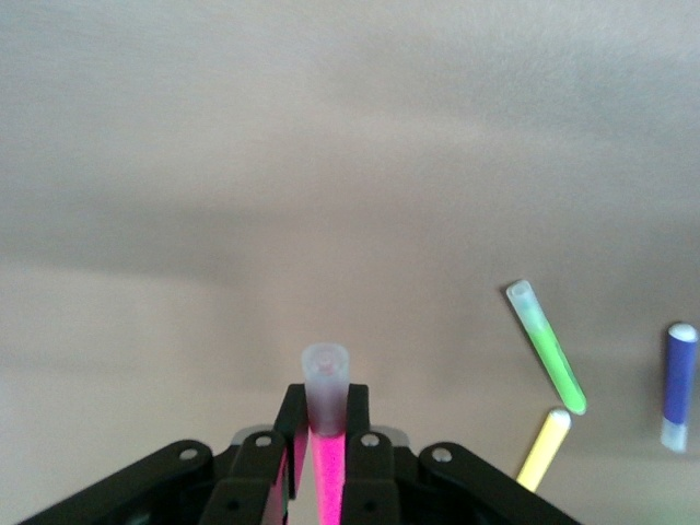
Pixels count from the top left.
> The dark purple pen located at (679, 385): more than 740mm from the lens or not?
No.
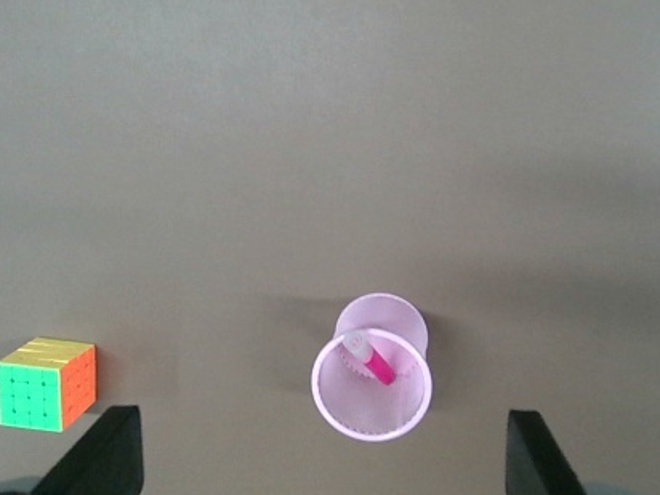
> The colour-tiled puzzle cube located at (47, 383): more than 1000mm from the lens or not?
No.
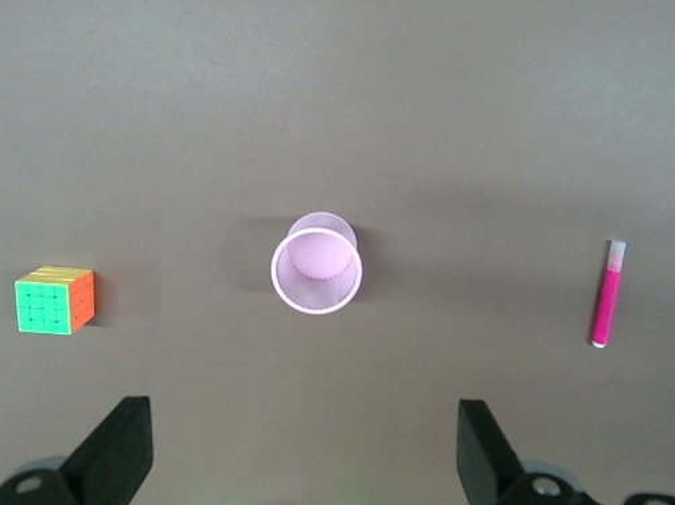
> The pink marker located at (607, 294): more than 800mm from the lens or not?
No.
